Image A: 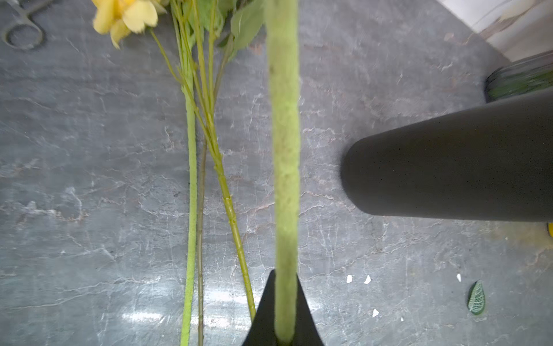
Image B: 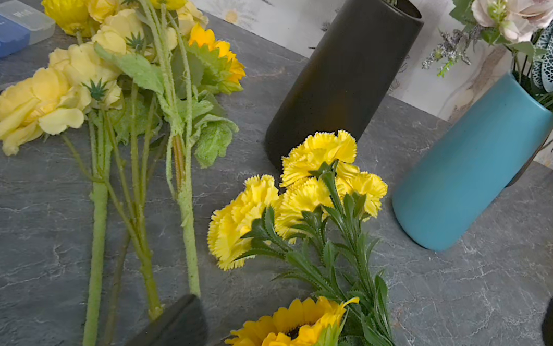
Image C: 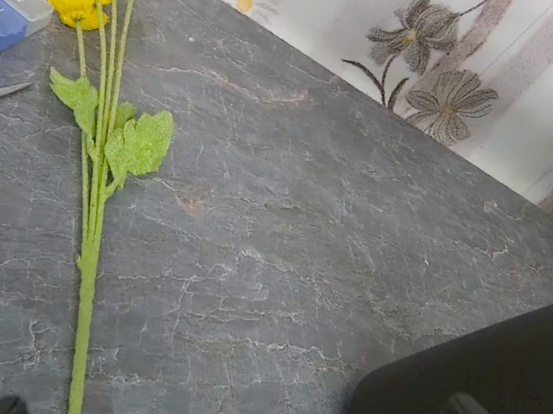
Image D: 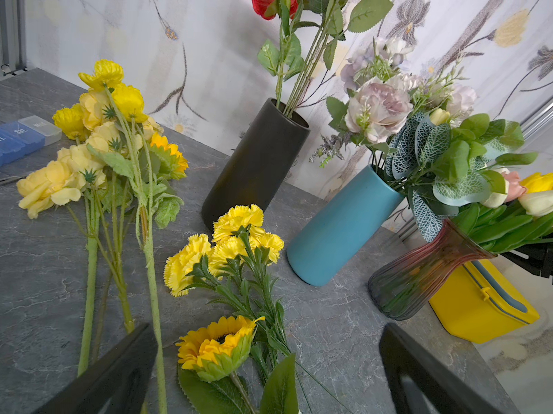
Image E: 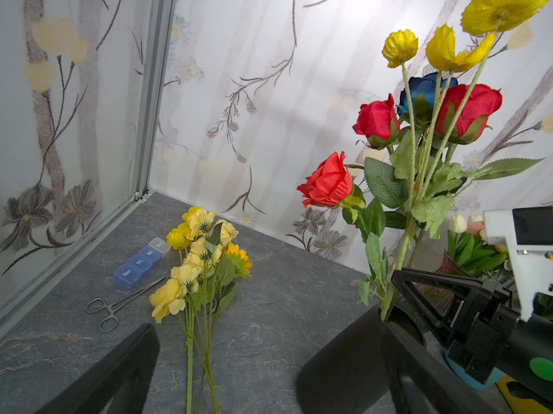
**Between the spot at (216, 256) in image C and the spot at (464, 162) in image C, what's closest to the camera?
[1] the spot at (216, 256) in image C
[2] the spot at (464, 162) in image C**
[1]

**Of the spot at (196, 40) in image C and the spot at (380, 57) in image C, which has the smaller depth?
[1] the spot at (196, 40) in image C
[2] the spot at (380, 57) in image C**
[1]

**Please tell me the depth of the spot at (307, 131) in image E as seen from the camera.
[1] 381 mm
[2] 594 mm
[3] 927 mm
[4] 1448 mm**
[2]

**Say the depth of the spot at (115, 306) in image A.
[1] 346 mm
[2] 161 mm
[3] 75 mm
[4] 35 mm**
[2]

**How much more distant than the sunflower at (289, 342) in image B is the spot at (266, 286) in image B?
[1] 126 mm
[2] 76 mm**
[2]

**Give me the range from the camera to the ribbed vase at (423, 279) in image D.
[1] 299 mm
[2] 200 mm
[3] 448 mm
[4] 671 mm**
[3]

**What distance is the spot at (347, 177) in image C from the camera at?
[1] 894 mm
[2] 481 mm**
[2]

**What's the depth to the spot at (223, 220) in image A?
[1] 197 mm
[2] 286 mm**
[1]

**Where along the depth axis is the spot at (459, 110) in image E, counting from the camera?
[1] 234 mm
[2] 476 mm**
[1]

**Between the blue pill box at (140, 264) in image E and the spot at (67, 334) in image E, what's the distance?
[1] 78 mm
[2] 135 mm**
[2]

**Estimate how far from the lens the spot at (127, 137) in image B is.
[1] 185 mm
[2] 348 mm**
[2]

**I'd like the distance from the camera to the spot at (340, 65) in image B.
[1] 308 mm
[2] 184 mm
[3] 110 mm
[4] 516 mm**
[1]

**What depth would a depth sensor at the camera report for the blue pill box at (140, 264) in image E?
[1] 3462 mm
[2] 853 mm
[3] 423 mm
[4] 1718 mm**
[3]

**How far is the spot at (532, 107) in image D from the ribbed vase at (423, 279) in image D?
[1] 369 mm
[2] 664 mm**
[2]

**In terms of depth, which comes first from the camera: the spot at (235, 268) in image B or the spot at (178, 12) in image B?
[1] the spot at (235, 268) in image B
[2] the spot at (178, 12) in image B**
[1]

